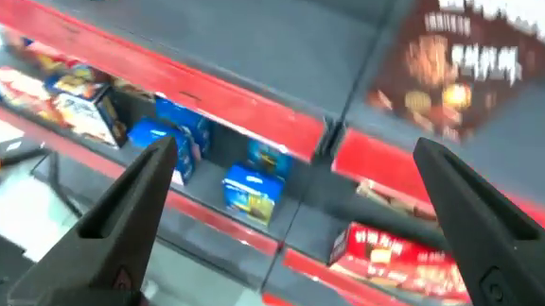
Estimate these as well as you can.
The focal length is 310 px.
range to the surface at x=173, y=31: 30.2 centimetres
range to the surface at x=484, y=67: 20.4 centimetres
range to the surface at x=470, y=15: 18.4 centimetres
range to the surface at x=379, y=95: 26.0 centimetres
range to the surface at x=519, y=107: 29.4 centimetres
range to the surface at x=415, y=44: 21.3 centimetres
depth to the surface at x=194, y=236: 92.1 centimetres
